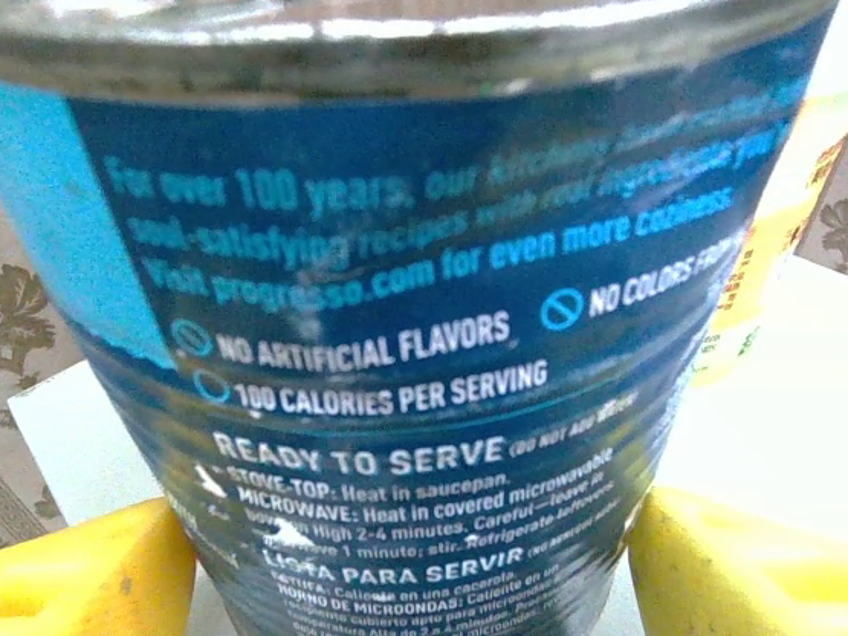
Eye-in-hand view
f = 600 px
Toward the blue can at (384,216), the silver lid at (106,17) must move in the image in this vertical direction: down.
The photo shows the blue can at (384,216), relative to the silver lid at (106,17), on the right.
